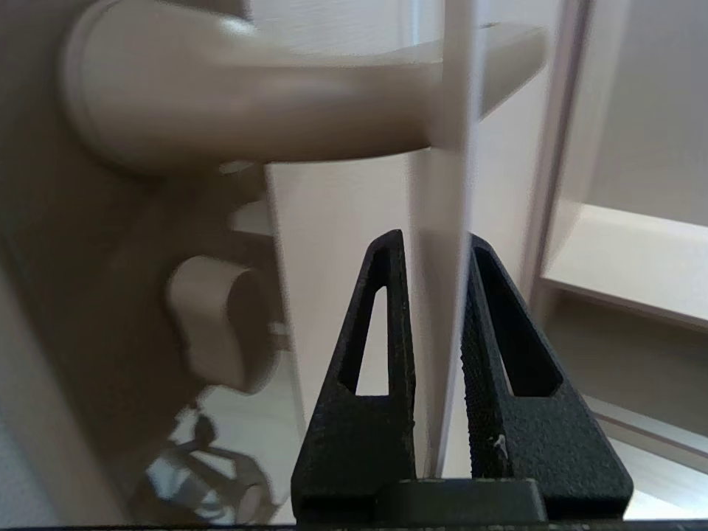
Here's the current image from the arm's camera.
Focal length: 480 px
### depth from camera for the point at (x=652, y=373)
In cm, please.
118.1

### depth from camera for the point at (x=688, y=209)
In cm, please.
110.9

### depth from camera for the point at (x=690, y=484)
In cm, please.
97.1

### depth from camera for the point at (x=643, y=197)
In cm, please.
114.8

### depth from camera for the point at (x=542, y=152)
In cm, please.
85.4

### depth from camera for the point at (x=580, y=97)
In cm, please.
87.9

